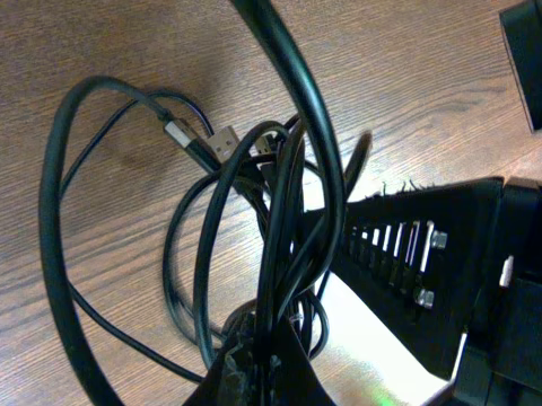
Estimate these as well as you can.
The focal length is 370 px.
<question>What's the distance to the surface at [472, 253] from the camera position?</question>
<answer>11.0 cm.</answer>
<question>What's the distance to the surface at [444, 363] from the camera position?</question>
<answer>11.6 cm.</answer>
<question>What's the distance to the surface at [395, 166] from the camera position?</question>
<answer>29.9 cm.</answer>
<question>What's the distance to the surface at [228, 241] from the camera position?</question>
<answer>24.9 cm.</answer>
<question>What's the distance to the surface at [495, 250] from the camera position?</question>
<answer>10.7 cm.</answer>
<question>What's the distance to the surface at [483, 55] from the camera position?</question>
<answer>31.4 cm.</answer>
